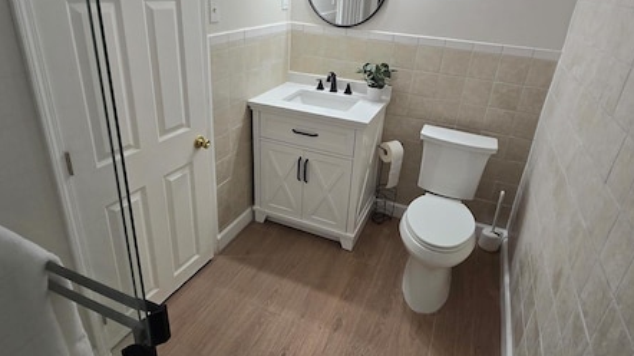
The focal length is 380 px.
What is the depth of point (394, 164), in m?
2.332
